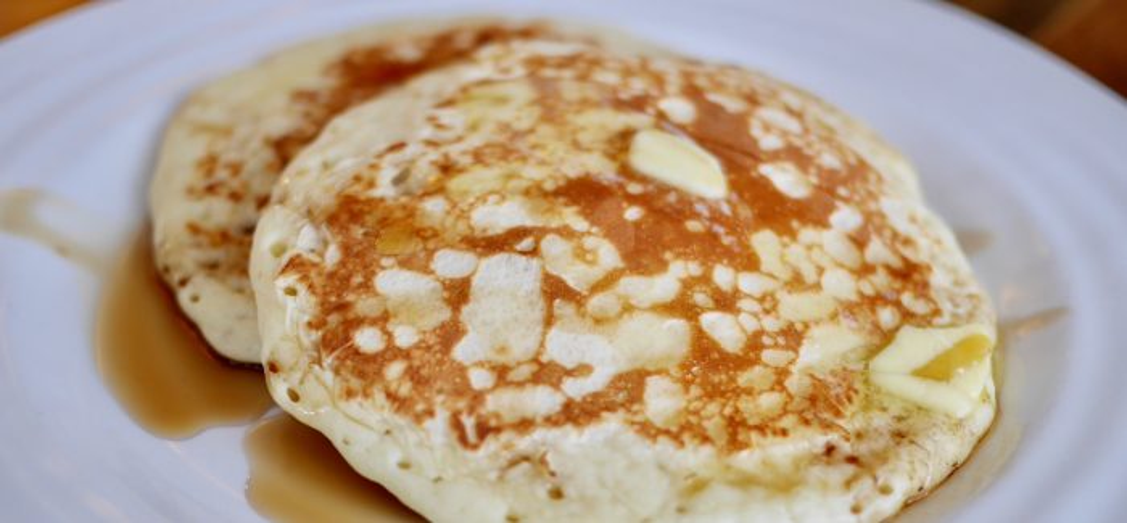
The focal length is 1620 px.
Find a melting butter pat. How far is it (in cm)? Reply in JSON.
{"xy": [937, 366], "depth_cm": 26.1}
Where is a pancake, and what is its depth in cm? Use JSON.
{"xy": [271, 135], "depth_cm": 30.8}
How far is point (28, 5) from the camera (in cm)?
38.5
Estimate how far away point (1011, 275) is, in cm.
30.5
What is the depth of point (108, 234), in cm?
30.4
